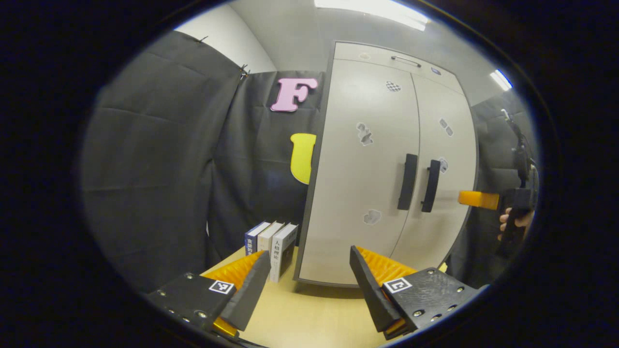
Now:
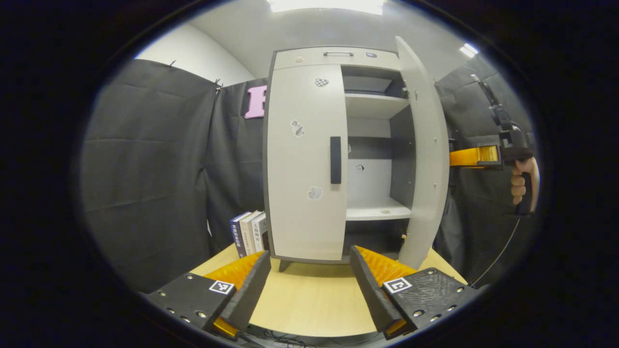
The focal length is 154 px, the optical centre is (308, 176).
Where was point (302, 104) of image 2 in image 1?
[371, 106]
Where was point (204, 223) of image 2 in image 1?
[203, 222]
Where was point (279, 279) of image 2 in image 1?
[295, 301]
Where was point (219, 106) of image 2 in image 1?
[242, 93]
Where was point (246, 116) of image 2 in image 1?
[273, 108]
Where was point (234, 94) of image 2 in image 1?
[261, 82]
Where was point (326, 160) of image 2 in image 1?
[392, 179]
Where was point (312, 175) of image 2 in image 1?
[373, 194]
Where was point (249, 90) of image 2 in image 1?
[280, 80]
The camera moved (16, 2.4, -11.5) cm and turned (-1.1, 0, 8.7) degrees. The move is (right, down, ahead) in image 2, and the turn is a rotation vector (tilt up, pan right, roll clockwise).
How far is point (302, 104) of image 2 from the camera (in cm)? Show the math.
Match in image 1: (371, 106)
Lens distortion: too large to triangulate
Depth ≈ 46.9 cm
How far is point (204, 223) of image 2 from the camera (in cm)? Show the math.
Match in image 1: (203, 222)
Lens distortion: too large to triangulate
Depth ≈ 93.8 cm
